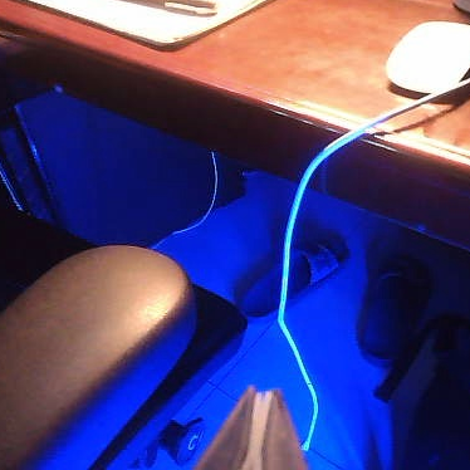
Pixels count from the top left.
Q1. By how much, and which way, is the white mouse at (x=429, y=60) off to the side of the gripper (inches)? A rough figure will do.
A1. Right by 3 in.

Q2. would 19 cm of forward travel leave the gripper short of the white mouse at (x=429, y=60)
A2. Yes.

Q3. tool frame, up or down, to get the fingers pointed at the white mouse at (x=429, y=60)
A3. Down.

